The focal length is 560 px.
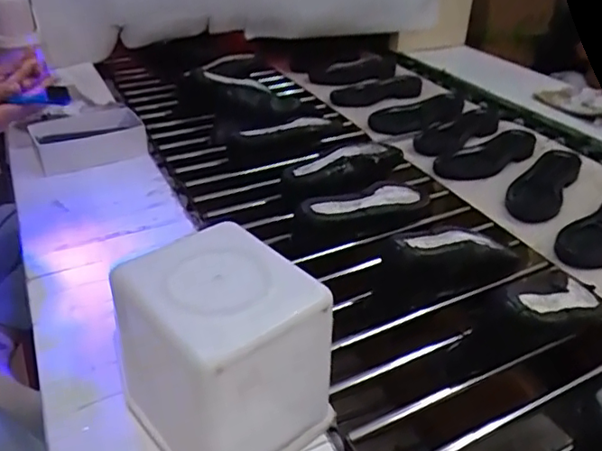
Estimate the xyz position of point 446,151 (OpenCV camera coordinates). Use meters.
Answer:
(0.287, -0.147, 1.100)

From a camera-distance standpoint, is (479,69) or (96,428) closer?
(96,428)

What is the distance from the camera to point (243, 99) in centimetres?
119.8

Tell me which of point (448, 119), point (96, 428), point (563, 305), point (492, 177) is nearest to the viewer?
point (96, 428)

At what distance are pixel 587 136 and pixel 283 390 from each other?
95.8 centimetres

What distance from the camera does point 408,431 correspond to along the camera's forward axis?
581 mm

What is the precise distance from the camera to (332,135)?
3.716 ft

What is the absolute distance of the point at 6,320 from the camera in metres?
0.84

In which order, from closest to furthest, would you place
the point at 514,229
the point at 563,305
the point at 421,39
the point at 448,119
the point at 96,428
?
the point at 96,428, the point at 563,305, the point at 514,229, the point at 448,119, the point at 421,39

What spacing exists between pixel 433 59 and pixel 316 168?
891 millimetres

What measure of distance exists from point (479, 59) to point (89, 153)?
1.18m

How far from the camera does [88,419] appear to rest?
20.77 inches

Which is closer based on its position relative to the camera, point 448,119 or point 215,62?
point 448,119

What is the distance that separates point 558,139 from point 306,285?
3.114ft

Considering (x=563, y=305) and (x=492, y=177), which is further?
(x=492, y=177)

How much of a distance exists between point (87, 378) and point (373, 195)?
47.4 centimetres

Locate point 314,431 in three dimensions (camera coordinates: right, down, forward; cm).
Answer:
(1.2, 18.9, 51.0)

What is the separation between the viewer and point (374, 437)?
1.876 ft

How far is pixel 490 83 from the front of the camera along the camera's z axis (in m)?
1.66

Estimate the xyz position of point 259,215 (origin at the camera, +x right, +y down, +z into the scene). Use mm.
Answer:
(-71, -18, 954)

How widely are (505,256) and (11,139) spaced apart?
93.1 centimetres

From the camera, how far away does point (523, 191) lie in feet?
3.15

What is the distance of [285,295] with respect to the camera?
43.1cm
